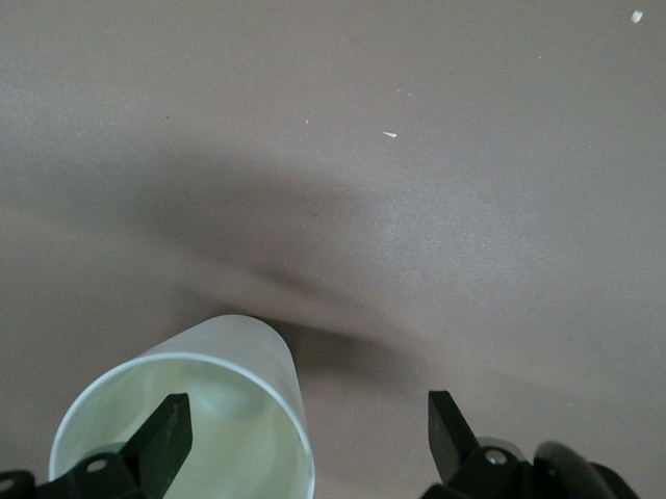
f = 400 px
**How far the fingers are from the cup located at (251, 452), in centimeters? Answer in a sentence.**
The cup located at (251, 452) is located 4.1 cm from the end effector's fingertips.

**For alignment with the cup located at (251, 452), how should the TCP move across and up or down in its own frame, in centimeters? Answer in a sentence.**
Aligning the claw with the cup located at (251, 452) in the gripper's frame takes 2.6 cm to the left and 3.0 cm down.

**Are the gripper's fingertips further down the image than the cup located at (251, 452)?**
No.

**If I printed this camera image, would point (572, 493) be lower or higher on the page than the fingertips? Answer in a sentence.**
Point (572, 493) is lower in the camera image.

